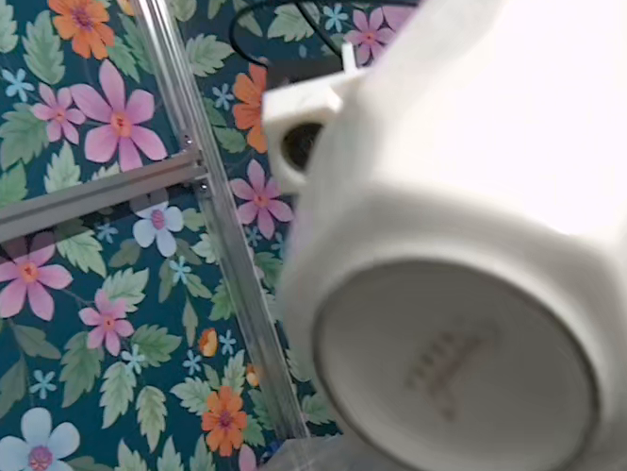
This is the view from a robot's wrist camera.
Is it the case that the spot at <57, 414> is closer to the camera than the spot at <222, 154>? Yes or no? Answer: yes
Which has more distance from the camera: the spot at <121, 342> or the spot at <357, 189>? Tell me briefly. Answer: The spot at <121, 342>, it's more distant.
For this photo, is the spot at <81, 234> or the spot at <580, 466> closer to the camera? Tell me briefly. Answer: That's the spot at <580, 466>.
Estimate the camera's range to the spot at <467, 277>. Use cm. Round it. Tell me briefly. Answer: Somewhere near 8 cm.
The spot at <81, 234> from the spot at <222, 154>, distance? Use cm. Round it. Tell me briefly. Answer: About 23 cm.
